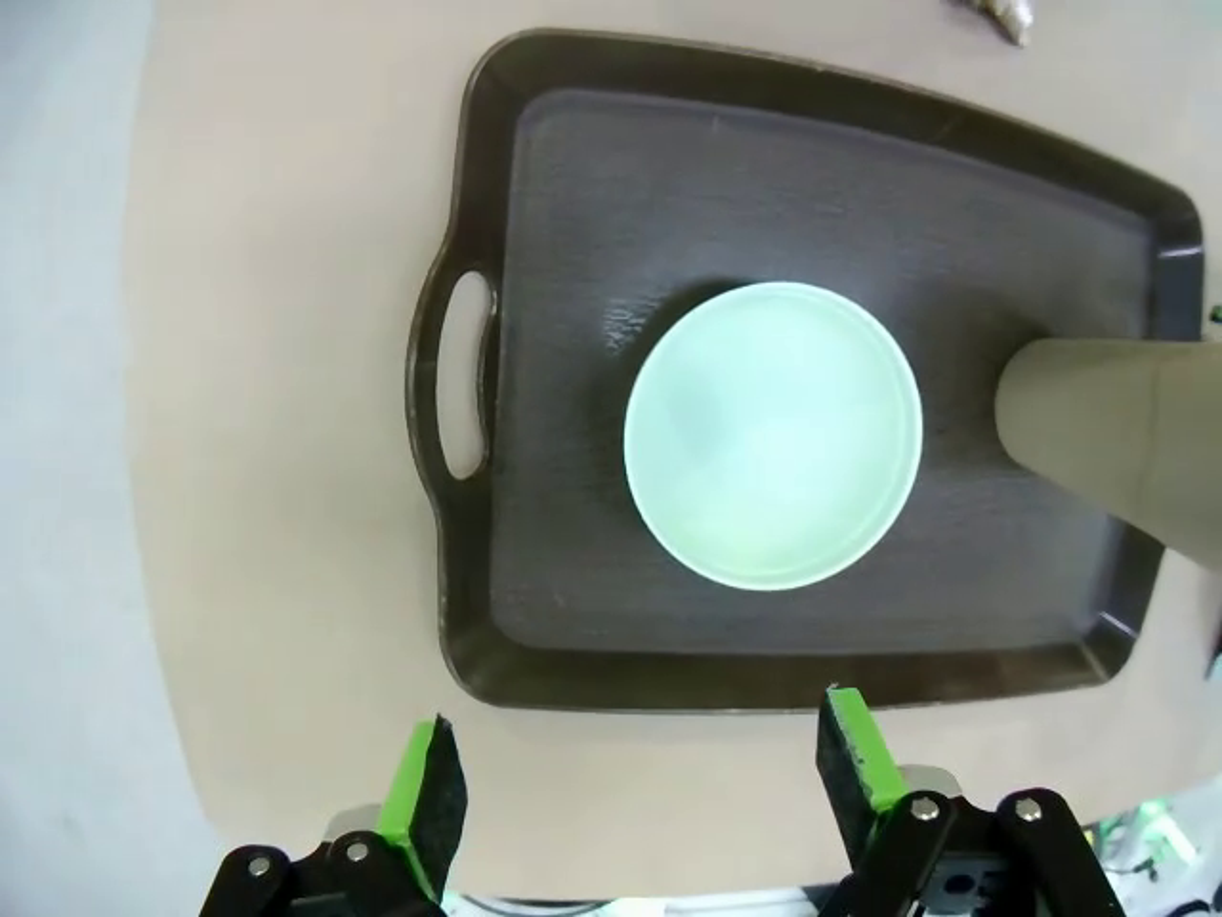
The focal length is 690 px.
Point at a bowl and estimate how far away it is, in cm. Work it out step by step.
Position in the image: (774, 459)
Opposite edges: (773, 283), (773, 591)
Size in pixels = 591 − 283 = 308 px
Physical size ≈ 13.2 cm
Distance = focal length × physical size / size in pixels = 690 × 13.2 / 308 = 29.6 cm
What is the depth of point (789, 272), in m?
0.297
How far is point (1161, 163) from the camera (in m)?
0.314
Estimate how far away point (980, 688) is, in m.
0.351
